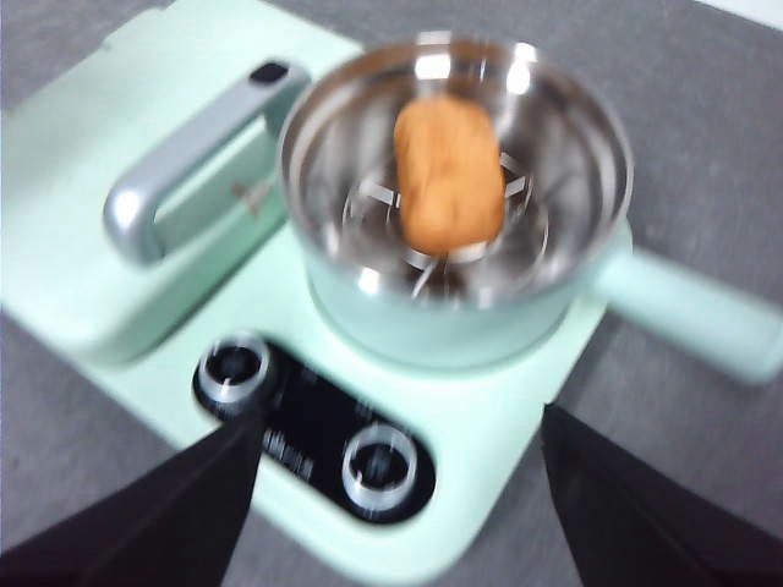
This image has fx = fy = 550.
What is the camera-relative position of the orange-brown potato, in centimetres, with the axes x right, y up, z backward? Answer: (2.1, 6.5, -25.1)
